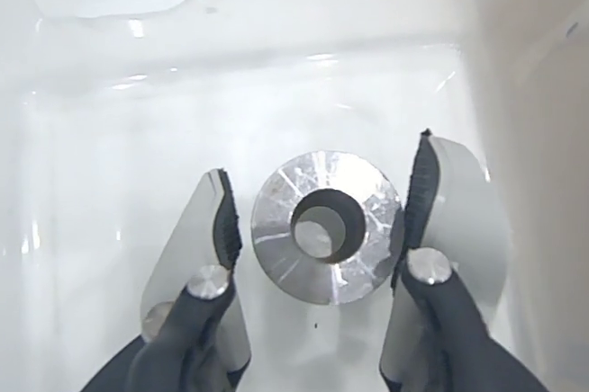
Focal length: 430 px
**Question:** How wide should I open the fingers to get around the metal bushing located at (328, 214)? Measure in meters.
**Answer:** About 0.036 meters, judging by the image.

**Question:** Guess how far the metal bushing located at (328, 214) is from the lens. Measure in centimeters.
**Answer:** Its depth is about 11.0 centimeters.

